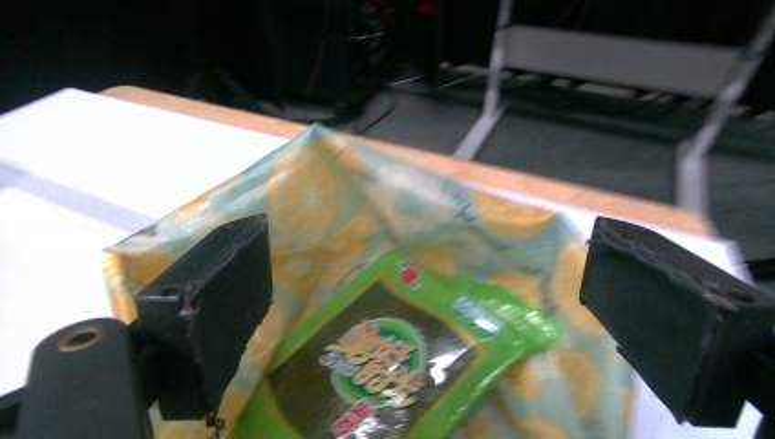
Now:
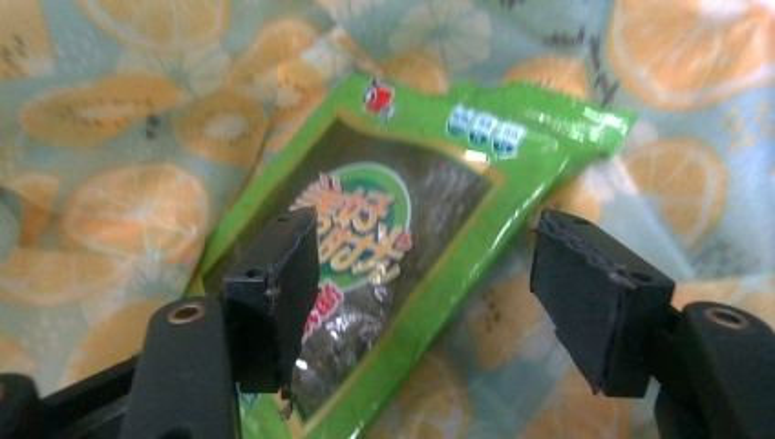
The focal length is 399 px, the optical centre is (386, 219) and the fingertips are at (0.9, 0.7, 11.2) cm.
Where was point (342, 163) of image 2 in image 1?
[379, 315]
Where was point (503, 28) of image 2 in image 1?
[493, 255]
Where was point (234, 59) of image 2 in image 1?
[326, 237]
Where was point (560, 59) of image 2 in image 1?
[524, 278]
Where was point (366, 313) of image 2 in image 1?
[389, 426]
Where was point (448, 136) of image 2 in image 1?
[453, 314]
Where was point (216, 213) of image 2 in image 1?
[285, 330]
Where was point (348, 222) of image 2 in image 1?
[380, 358]
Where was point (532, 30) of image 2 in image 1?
[510, 261]
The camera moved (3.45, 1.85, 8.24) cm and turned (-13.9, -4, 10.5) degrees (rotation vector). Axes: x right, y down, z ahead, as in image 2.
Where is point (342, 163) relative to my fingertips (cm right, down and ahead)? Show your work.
Same point in image 1: (379, 315)
Lens distortion: small
Corrected for the turn = (379, 315) rotated by (13.9, 4, -10.5) degrees = (415, 214)
Parallax in x = 415 - 342 = 73 px
Pixels from centre = 415 - 386 = 29 px
Depth = (focal length * move right - pixels from centre * move ahead) / parallax = (399 * 3.45 - 29 * 8.24) / 73 = (1376.55 - 238.96) / 73 = 1137.59 / 73 = 15.6 cm
Right of the camera = (x - centre x) * depth / focal length = (342 - 386) * 15.6 / 399 = -1.7 cm
Down from the camera = (y - centre y) * depth / focal length = (163 - 219) * 15.6 / 399 = -2.2 cm
Offset = (right, down, depth) - fingertips = (-1.7, -2.2, 15.6) - (0.9, 0.7, 11.2) = (-2.6, -2.9, 4.4) cm
Would closing now pinch that exact spot? no
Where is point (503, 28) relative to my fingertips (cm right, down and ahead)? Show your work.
Same point in image 1: (493, 255)
Lens distortion: small
Corrected for the turn = (493, 255) rotated by (13.9, 4, -10.5) degrees = (521, 134)
Parallax in y = 134 - 28 = 106 px
Pixels from centre = 134 - 219 = -85 px
Depth = (focal length * move down - pixels from centre * move ahead) / parallax = (399 * 1.85 - (-85) * 8.24) / 106 = (738.15 - (-700.4)) / 106 = 1438.55 / 106 = 13.6 cm
Right of the camera = (x - centre x) * depth / focal length = (503 - 386) * 13.6 / 399 = 4.0 cm
Down from the camera = (y - centre y) * depth / focal length = (28 - 219) * 13.6 / 399 = -6.5 cm
Offset = (right, down, depth) - fingertips = (4.0, -6.5, 13.6) - (0.9, 0.7, 11.2) = (3.1, -7.2, 2.4) cm
Would closing now pinch that exact spot? no
